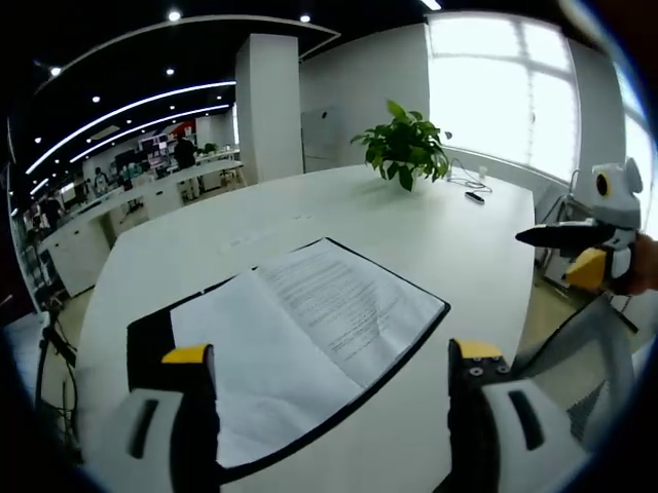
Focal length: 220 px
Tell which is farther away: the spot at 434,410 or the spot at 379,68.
The spot at 379,68
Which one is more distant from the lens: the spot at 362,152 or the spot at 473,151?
The spot at 362,152
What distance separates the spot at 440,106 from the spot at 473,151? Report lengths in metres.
~0.62 m
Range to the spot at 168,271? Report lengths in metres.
~0.40 m
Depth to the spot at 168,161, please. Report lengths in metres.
~3.34 m
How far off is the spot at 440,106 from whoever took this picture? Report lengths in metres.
~1.79 m
